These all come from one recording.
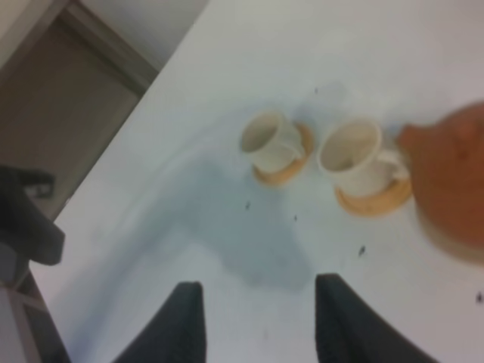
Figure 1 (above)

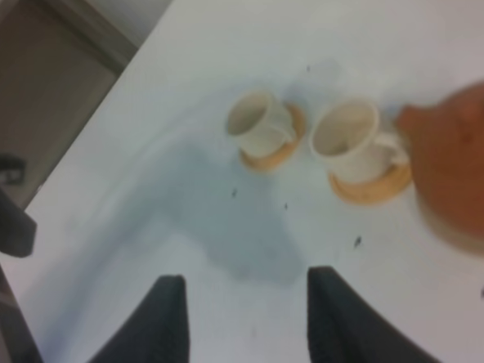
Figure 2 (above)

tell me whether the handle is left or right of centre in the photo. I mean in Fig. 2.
right
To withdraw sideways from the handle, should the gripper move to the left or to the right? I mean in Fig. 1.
left
